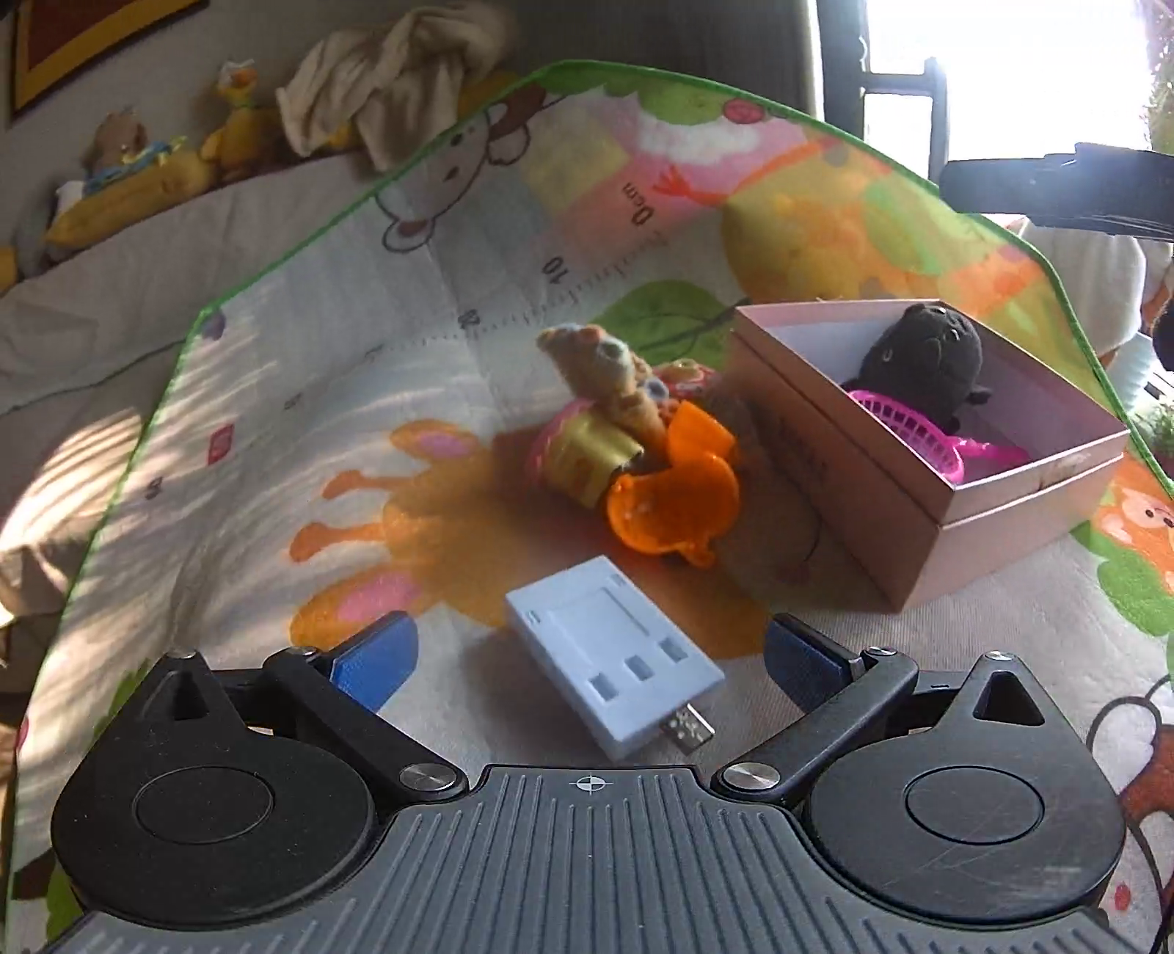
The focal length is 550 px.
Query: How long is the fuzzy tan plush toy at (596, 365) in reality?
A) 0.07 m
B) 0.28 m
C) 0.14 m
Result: A) 0.07 m
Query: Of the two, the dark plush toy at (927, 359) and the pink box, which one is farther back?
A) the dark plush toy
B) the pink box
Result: A) the dark plush toy
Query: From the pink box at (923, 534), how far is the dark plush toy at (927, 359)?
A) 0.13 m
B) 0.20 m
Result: A) 0.13 m
